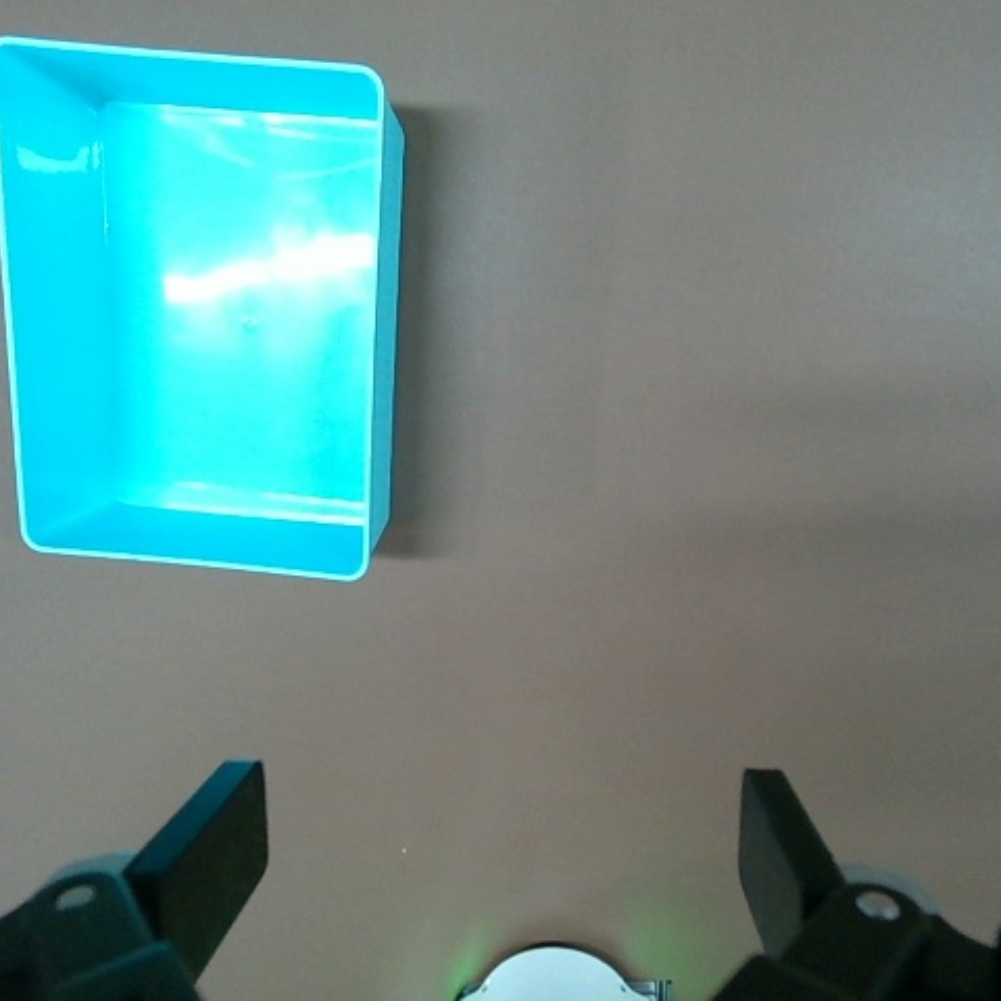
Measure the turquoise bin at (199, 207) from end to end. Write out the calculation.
Actual span ≈ 32.4 cm
Edge pixels: (176, 562), (196, 55)
Apparent span = √((196 - 176)² + (562 - 55)²) = 507 px
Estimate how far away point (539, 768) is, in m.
0.69
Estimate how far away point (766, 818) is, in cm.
13.1
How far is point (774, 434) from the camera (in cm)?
61.4
